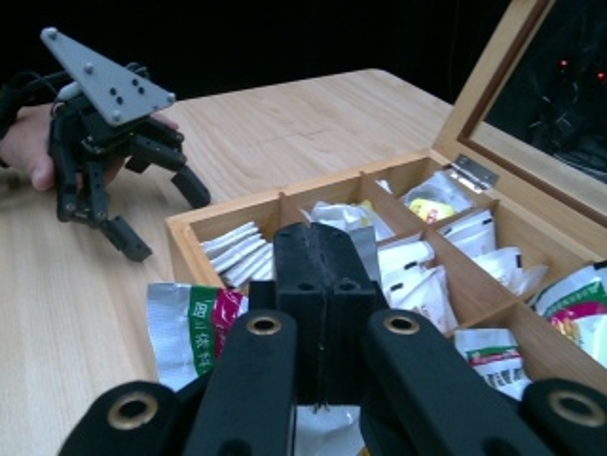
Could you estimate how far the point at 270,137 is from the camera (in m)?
0.50

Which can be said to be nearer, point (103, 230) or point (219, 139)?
point (103, 230)

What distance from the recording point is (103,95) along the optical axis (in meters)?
0.27

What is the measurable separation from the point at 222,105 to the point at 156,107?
0.898 feet

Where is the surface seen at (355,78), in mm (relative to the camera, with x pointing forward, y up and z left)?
(670, 240, -83)

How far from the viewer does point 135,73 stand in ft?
0.98

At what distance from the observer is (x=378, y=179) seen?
0.33 meters

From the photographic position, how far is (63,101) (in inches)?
11.58

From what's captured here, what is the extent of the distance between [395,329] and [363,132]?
1.586 ft

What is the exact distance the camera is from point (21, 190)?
383 millimetres

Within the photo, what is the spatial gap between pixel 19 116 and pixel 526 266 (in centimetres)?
40.9

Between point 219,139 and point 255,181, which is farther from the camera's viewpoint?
point 219,139

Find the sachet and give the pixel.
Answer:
(188, 329)

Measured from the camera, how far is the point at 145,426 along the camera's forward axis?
1.99 inches

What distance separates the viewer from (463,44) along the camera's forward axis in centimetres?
144.2

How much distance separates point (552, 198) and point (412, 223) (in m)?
0.10

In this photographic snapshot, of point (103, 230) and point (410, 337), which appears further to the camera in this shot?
point (103, 230)

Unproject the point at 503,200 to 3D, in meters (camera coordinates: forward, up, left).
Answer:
(0.304, 0.020, -0.142)
